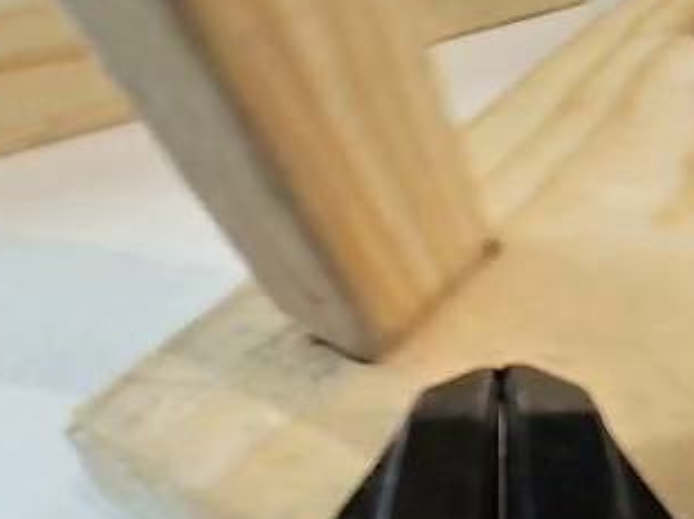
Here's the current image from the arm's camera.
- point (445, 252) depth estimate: 0.123 m
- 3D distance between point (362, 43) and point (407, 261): 0.034 m
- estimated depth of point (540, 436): 0.070 m
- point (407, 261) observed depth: 0.116 m
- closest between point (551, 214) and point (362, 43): Point (362, 43)
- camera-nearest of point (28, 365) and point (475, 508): Point (475, 508)
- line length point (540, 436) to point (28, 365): 0.108 m
